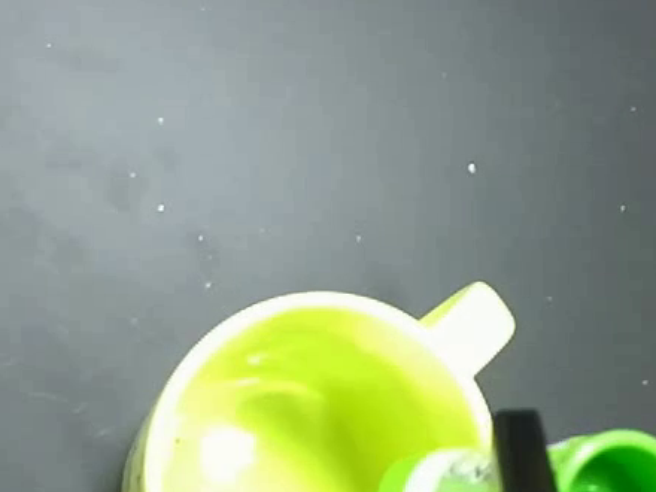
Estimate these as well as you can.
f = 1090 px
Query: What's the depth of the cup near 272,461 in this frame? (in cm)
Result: It's about 33.2 cm away.
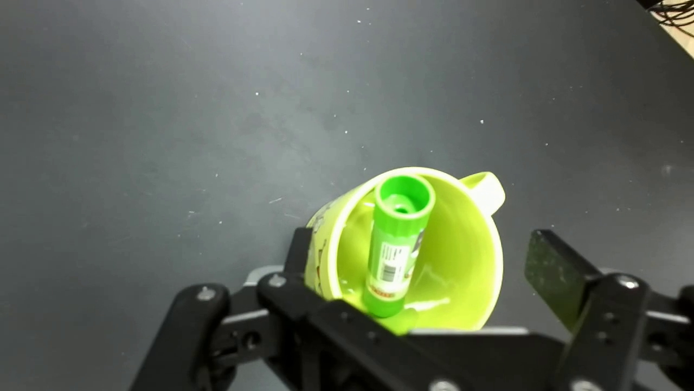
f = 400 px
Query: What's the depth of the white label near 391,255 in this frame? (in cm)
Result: It's about 18.7 cm away.
